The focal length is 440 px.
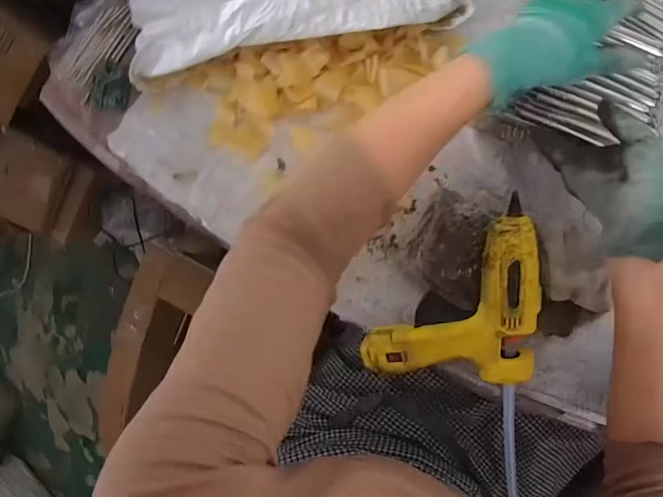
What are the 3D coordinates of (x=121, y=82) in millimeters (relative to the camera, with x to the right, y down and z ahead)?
(-287, -202, 507)

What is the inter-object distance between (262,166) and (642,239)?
1.235 feet

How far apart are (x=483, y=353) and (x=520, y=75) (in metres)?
0.240

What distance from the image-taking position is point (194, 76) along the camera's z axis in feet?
1.639

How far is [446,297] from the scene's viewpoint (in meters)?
0.402

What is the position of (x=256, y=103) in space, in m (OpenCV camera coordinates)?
(-0.090, -0.159, 0.476)

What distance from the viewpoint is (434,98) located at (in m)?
0.280

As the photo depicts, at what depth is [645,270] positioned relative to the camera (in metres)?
0.249

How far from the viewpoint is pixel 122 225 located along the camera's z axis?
889mm

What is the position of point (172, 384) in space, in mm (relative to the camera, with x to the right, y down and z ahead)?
(-87, 72, 218)

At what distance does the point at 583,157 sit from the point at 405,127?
158mm

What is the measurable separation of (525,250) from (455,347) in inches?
4.33

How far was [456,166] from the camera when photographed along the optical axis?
1.448 feet

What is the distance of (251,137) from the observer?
1.581ft

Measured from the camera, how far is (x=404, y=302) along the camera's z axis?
43.6 centimetres

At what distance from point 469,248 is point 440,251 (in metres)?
0.027

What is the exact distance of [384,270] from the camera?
441mm
